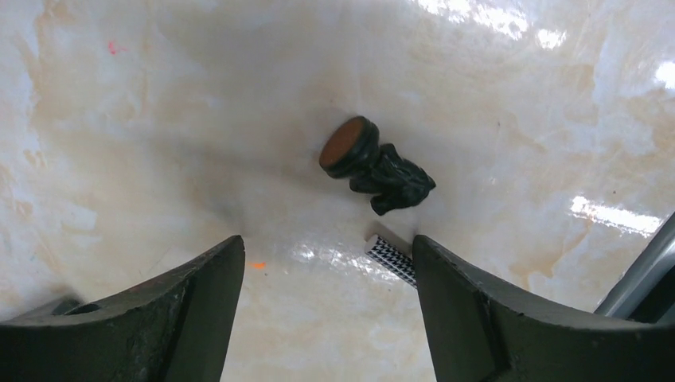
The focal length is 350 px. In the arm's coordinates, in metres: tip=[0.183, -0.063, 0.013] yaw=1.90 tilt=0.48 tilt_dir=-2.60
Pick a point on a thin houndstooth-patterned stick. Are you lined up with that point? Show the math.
Thin houndstooth-patterned stick: pixel (383, 252)
Spot straight below the gripper: (329, 237)
Offset right in the picture: about 0.024 m
Offset up in the picture: about -0.006 m
Picture right, in the arm's axes = (cos(yaw), sin(yaw)) = (cos(1.90), sin(1.90)) = (-0.323, 0.946)
Picture up, in the arm's axes = (-sin(yaw), cos(yaw)) = (-0.946, -0.323)
Move = offset right * picture right + offset up * picture up = 0.024 * (-0.323, 0.946) + (-0.006) * (-0.946, -0.323) = (-0.002, 0.025) m
Goal = tip + move = (0.183, -0.063) + (-0.002, 0.025) = (0.181, -0.038) m
Length of the move = sqrt((-0.002)^2 + 0.025^2) = 0.025 m
Lined up (within 0.02 m)? 0.025 >= 0.02, so no
